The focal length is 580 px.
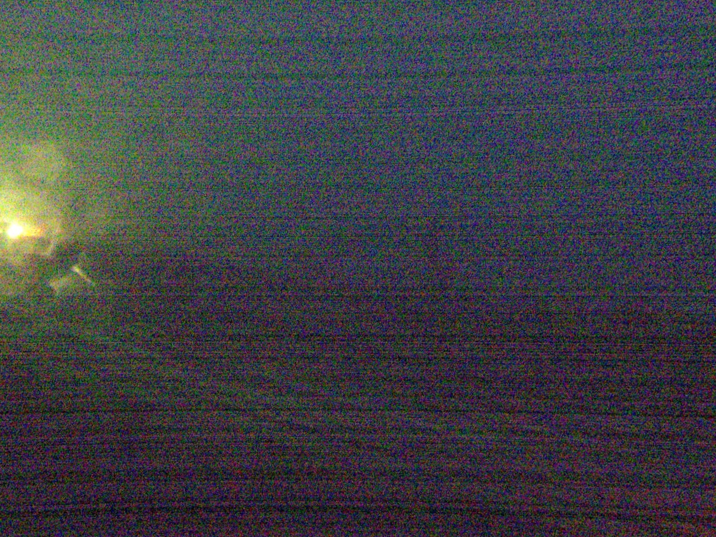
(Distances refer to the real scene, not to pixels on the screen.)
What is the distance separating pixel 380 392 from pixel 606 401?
32.4 feet

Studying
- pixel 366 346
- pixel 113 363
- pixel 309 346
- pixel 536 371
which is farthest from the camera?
pixel 536 371

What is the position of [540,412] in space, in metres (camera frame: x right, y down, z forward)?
(3.91, 3.01, 12.99)

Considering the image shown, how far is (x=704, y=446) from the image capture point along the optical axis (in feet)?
43.9

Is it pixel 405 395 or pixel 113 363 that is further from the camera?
pixel 405 395

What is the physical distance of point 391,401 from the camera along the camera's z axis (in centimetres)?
1087

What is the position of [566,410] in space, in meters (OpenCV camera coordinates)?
(4.96, 3.31, 14.57)

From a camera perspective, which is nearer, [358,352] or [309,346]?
[309,346]

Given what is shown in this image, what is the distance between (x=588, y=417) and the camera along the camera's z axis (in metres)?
14.5

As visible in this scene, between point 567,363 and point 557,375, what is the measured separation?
572cm

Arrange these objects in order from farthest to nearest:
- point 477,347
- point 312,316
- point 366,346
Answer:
point 312,316 > point 477,347 > point 366,346

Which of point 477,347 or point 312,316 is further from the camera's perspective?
point 312,316

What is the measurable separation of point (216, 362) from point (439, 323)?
36.5 metres

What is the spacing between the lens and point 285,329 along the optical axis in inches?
833

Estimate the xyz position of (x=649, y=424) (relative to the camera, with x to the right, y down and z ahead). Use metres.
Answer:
(7.14, 3.74, 15.25)

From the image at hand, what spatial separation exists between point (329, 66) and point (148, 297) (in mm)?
27314

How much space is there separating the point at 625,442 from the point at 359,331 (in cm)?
1731

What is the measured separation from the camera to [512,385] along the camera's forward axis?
57.4 ft

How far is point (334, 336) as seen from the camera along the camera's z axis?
2264 cm

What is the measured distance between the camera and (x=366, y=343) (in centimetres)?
2241

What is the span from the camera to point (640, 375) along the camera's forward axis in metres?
28.6

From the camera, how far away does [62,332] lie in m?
4.38

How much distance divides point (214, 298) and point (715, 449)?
88.3ft
